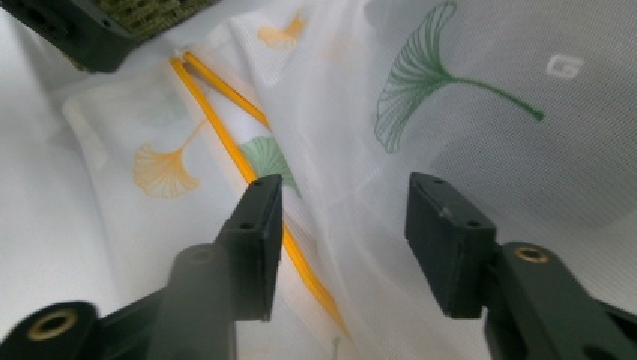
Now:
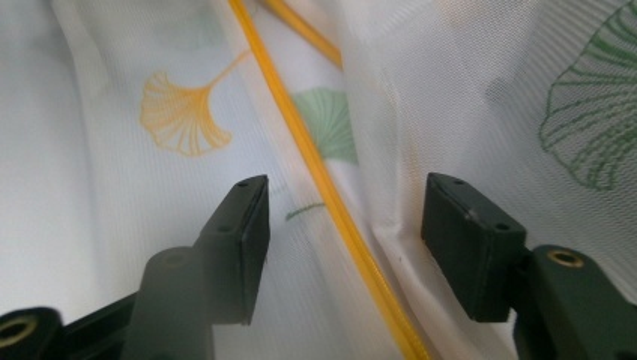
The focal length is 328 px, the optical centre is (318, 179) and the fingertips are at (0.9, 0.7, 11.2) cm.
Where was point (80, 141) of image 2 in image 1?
[92, 204]
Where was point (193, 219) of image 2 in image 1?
[183, 241]
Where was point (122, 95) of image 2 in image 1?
[119, 166]
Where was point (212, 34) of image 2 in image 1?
[180, 112]
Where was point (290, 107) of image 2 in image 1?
[238, 154]
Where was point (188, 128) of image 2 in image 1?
[169, 180]
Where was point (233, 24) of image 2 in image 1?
[193, 102]
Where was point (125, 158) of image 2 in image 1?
[126, 209]
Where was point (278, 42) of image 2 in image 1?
[225, 111]
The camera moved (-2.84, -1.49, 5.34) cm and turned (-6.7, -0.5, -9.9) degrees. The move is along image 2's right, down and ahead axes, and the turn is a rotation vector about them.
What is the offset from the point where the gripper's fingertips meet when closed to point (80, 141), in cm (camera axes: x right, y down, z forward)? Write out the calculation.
In image 1: (92, 204)
Lens distortion: small, but the point shifts too little to triangulate reliably
Estimated depth ≈ 13.9 cm
Right of the camera = (x − centre x) × depth / focal length = (80 − 318) × 13.9 / 328 = -10.1 cm
Down from the camera = (y − centre y) × depth / focal length = (141 − 179) × 13.9 / 328 = -1.6 cm
From the fingertips = (right, down, depth) − fingertips = (-10.1, -1.6, 13.9) − (0.9, 0.7, 11.2) = (-11.0, -2.3, 2.7) cm
Between the fingers? no
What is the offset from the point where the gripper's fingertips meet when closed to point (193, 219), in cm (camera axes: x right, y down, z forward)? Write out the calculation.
In image 1: (183, 241)
Lens distortion: small
With the camera's turn undone = (183, 241) rotated by (6.7, 0.5, 9.9) degrees = (183, 179)
Disparity in y = 179 − 219 = -40 px
Pixels from centre = 179 − 179 = 0 px
Depth = (focal length × move down − pixels from centre × move ahead) / disparity = (328 × (-1.49) − 0 × 5.34) / (-40) = (-488.72 − 0) / (-40) = -488.72 / (-40) = 12.2 cm
Right of the camera = (x − centre x) × depth / focal length = (193 − 318) × 12.2 / 328 = -4.6 cm
Down from the camera = (y − centre y) × depth / focal length = (219 − 179) × 12.2 / 328 = 1.5 cm
From the fingertips = (right, down, depth) − fingertips = (-4.6, 1.5, 12.2) − (0.9, 0.7, 11.2) = (-5.5, 0.8, 1.0) cm
Between the fingers? no
